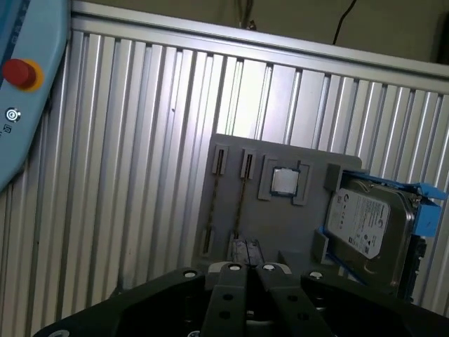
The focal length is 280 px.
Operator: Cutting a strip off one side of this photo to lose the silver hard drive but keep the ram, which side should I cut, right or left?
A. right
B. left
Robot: A. right
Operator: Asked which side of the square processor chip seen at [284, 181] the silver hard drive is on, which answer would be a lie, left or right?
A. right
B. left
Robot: B. left
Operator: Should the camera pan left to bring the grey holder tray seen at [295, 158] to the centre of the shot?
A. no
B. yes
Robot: A. no
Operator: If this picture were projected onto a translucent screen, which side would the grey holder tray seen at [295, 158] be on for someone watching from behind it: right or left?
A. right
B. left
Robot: B. left
